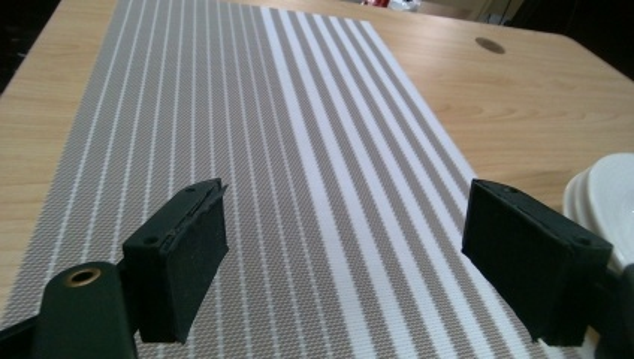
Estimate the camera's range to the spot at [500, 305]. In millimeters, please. 197 millimeters
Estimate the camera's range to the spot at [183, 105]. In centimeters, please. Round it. 25 centimeters
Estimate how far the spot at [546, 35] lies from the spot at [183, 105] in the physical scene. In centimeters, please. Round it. 66 centimeters
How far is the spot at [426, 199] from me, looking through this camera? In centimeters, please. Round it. 24 centimeters
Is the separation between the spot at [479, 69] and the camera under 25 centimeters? No
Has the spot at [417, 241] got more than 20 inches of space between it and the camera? No
